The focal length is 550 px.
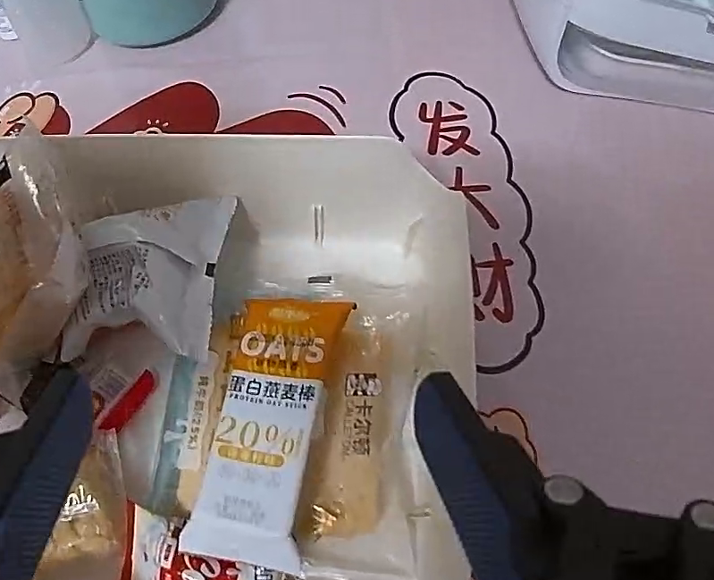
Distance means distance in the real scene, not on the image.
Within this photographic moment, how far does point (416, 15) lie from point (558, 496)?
428 mm

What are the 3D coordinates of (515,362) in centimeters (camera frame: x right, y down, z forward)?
(9.0, 4.1, 29.9)

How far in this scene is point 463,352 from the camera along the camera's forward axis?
21.2 centimetres

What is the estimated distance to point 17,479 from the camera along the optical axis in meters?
0.071

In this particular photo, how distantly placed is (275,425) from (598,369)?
0.629ft

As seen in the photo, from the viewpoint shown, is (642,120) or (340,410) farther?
(642,120)

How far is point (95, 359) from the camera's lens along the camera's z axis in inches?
10.66

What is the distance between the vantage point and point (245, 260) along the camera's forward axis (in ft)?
0.987

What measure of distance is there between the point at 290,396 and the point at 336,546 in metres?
0.078

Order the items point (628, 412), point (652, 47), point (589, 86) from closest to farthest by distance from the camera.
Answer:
point (628, 412), point (652, 47), point (589, 86)

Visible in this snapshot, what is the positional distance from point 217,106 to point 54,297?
20.7 cm

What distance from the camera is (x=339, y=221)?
0.987 feet

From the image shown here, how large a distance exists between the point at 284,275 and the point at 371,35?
22.5cm

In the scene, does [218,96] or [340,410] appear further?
[218,96]

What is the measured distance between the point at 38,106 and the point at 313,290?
0.278 m

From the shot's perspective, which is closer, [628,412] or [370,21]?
[628,412]

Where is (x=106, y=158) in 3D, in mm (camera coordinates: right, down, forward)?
(-127, -66, 252)

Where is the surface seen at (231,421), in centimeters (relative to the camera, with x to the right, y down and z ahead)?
(-5.3, 5.8, 22.9)

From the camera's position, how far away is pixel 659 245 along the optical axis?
0.338 m

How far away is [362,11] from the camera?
1.375 feet

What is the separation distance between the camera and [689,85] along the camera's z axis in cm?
36.3

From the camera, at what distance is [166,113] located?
362 millimetres

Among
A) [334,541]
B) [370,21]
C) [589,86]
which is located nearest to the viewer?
[334,541]
